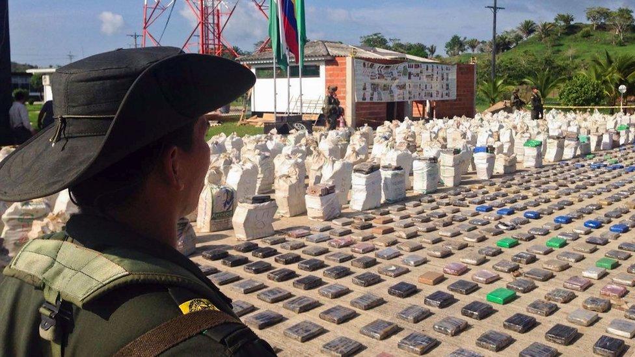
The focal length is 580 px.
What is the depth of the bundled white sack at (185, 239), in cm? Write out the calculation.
Opposite edges: (187, 218), (186, 256)
Physical size ≈ 35.6 cm
Size in the image = √((187 - 186)² + (256 - 218)²) = 38 px
Distance from the camera = focal length × physical size / size in the image = 580 × 35.6 / 38 = 543.4 cm
